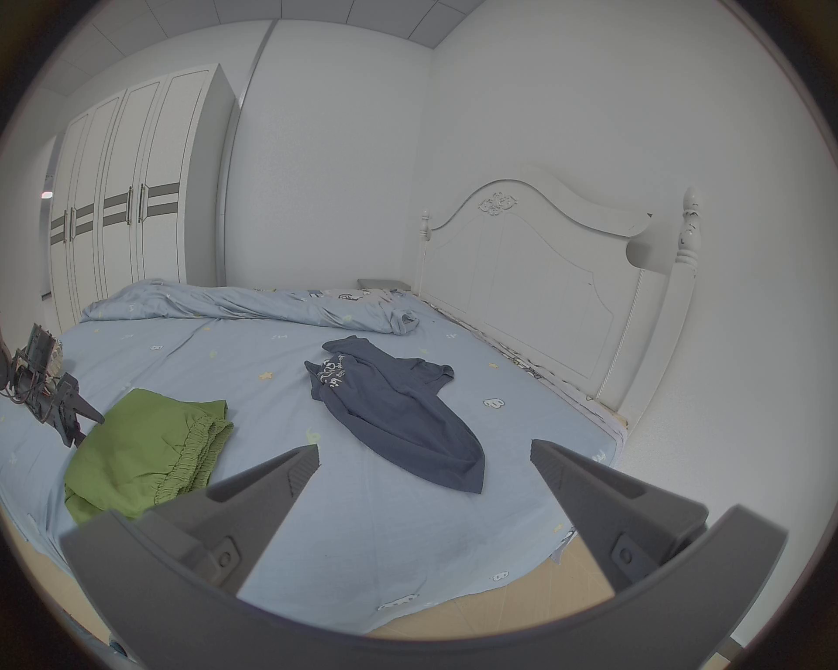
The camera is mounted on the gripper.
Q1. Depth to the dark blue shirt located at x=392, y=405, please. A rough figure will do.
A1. 0.41 metres

